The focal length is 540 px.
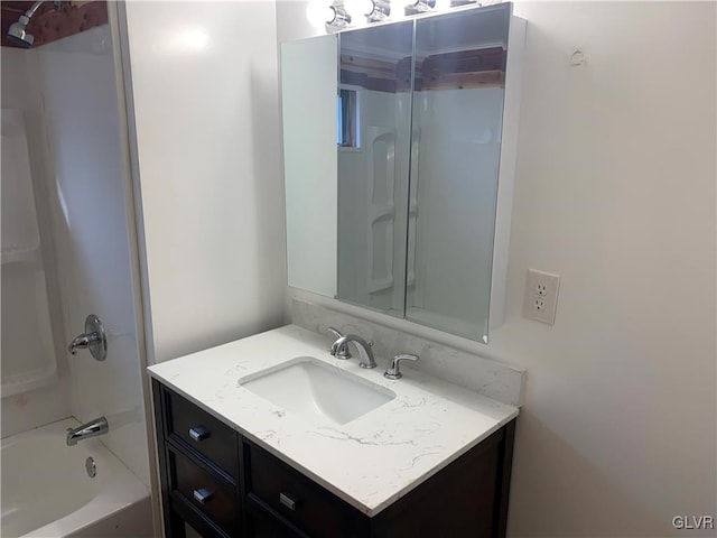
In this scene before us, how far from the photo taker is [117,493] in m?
1.72

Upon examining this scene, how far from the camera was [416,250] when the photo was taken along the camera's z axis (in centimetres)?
141

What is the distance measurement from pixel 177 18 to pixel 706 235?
1.35 meters

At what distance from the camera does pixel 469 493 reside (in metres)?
1.24

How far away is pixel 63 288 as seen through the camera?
2059 millimetres

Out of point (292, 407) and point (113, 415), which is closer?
point (292, 407)

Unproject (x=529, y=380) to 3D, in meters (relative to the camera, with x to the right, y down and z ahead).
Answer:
(0.41, 0.26, 1.29)

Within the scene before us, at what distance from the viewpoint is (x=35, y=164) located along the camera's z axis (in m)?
1.96

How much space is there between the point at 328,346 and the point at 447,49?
2.97ft

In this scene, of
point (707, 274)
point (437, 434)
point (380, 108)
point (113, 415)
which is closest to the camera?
point (707, 274)

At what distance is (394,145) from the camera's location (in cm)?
141

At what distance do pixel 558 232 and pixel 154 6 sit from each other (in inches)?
45.4

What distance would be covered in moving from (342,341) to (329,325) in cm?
22

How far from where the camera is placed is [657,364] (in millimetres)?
1076

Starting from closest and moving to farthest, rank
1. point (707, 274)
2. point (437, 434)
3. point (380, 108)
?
point (707, 274) < point (437, 434) < point (380, 108)

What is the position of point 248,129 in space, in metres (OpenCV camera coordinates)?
(-0.34, -0.43, 1.67)

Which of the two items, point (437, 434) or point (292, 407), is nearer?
point (437, 434)

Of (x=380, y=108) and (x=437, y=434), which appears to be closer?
(x=437, y=434)

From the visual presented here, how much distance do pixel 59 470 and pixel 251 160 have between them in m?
1.43

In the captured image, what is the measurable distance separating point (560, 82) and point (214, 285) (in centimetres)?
112

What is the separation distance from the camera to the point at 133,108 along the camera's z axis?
1.40 metres

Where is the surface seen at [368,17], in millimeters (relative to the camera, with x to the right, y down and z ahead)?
(24, -641, 1380)

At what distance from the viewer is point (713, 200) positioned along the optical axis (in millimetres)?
955
